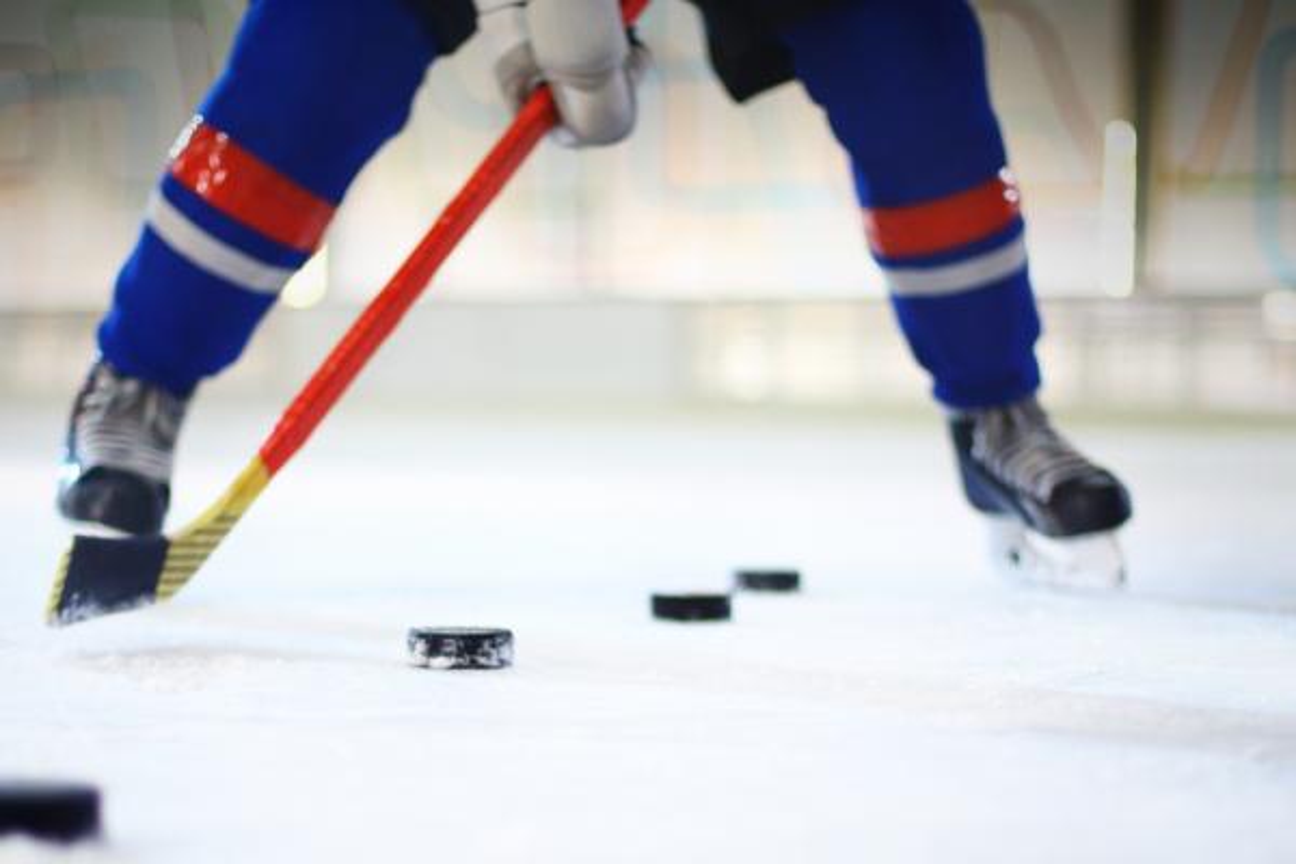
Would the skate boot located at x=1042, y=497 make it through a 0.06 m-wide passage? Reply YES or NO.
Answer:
NO
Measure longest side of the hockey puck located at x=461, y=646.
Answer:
about 0.08 m
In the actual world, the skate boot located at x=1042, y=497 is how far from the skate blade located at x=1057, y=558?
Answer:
about 0.12 m
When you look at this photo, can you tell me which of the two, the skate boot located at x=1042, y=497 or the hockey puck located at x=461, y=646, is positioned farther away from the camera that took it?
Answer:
the skate boot
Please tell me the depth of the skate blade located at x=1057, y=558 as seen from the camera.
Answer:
about 2.68 m
